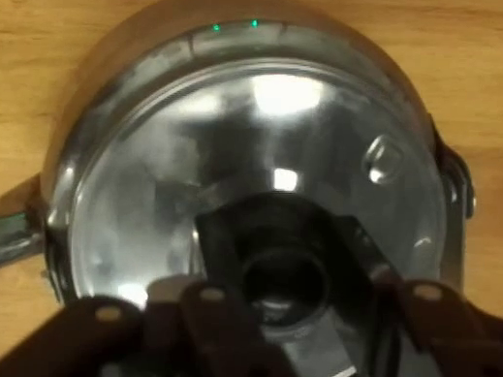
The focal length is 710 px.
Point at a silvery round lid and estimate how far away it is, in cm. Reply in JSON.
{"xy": [267, 123], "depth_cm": 15.9}
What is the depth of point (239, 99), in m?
0.157
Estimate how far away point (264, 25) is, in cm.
16.2
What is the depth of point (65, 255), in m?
0.170
